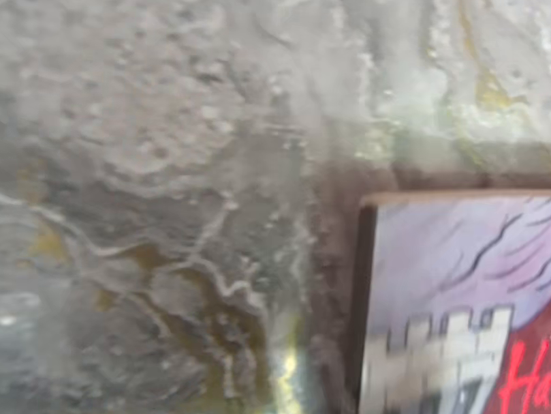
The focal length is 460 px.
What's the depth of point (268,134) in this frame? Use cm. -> 9.0cm
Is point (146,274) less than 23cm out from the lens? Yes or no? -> yes
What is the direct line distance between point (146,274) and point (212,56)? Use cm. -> 4.0cm
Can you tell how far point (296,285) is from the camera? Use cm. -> 10.1cm
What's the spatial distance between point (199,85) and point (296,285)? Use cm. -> 4.3cm
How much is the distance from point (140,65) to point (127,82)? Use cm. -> 0.4cm
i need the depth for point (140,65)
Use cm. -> 8.3cm
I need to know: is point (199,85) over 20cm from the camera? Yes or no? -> no
